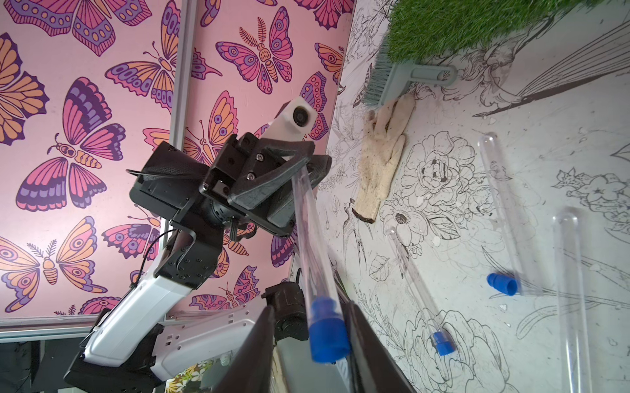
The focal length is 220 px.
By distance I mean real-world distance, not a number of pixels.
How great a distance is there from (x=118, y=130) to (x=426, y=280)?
2.360ft

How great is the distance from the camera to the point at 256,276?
0.752 m

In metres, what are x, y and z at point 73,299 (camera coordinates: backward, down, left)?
(-0.593, 0.268, 0.634)

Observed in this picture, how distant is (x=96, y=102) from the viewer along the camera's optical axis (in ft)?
1.704

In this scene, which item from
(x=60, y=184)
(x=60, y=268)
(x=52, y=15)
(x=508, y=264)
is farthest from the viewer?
(x=60, y=268)

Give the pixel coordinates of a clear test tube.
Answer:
(308,231)

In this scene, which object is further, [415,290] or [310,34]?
[310,34]

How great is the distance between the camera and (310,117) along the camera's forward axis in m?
0.259

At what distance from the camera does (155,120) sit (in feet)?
1.849

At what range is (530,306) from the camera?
19.7 centimetres

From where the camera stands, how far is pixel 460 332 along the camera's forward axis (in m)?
0.247

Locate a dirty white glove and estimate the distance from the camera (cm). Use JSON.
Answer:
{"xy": [384, 163], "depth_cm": 37.7}

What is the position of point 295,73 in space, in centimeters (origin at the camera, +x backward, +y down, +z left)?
(-64.7, -32.4, 4.0)

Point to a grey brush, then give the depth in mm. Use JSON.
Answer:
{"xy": [403, 81], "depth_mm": 367}

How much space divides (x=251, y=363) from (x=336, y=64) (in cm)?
75.0

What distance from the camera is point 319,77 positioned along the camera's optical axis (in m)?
0.673

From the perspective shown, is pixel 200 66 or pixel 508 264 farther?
pixel 200 66

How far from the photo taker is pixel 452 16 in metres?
0.263

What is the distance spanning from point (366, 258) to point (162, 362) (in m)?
0.366

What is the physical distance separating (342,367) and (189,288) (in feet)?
1.095
